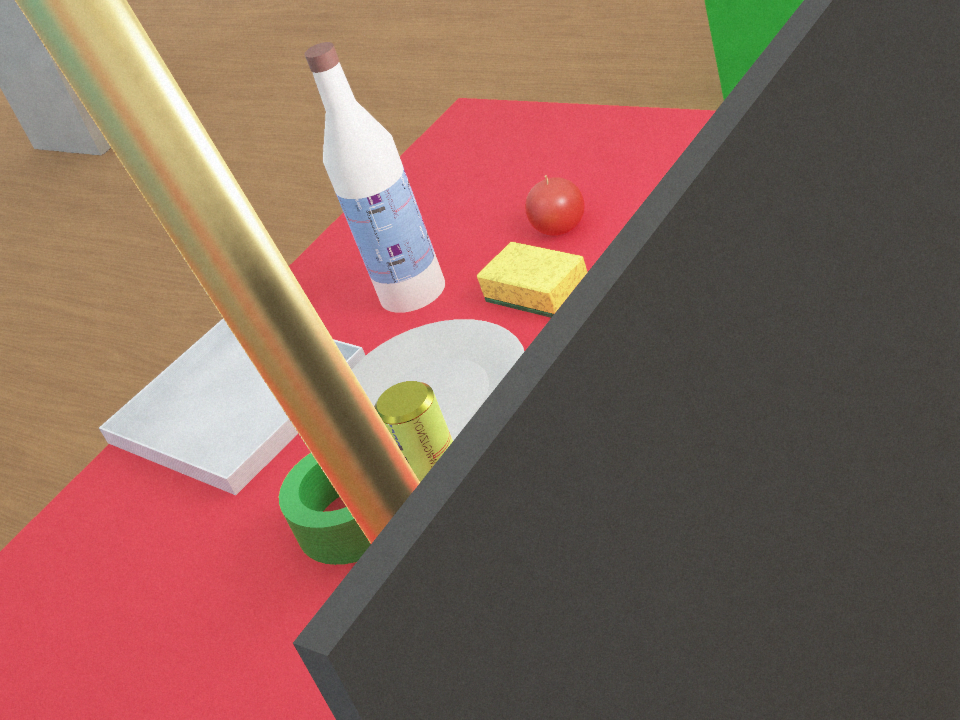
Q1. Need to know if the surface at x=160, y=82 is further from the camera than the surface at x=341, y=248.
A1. no

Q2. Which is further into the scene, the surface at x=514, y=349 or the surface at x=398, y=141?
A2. Measured from the camera, the farther of the surface at x=514, y=349 and the surface at x=398, y=141 is the surface at x=398, y=141.

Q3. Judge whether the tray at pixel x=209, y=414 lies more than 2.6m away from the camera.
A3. no

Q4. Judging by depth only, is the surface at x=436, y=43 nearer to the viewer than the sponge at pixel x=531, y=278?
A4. no

